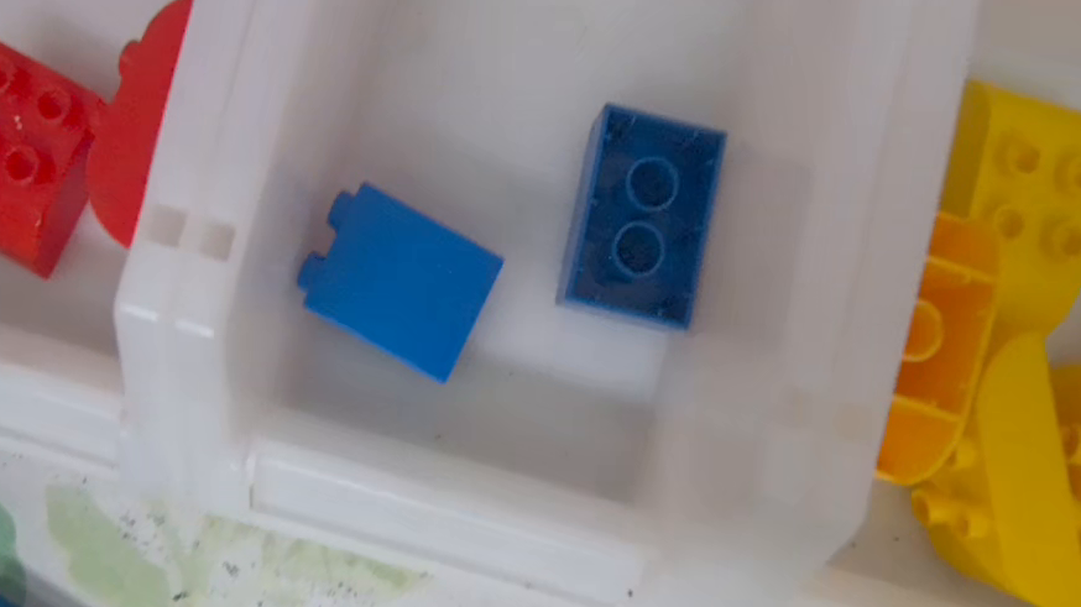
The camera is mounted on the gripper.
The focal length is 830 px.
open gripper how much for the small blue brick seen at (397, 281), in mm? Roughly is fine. 39
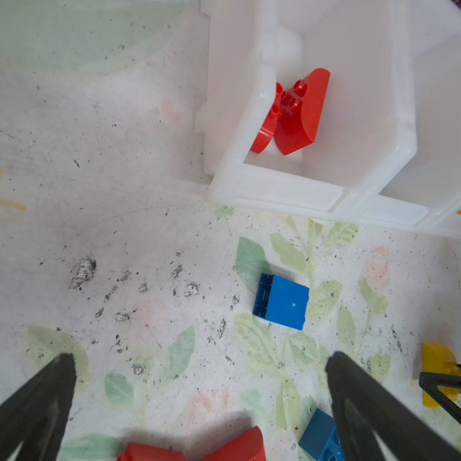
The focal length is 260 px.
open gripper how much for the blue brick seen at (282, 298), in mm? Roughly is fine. 38
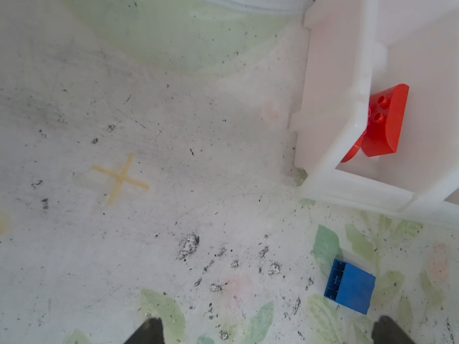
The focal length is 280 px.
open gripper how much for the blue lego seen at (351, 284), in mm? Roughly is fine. 38
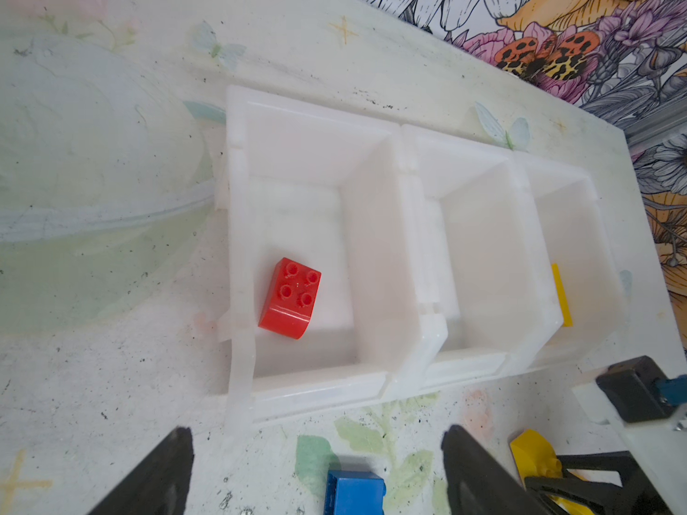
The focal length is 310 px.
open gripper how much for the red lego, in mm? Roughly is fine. 33
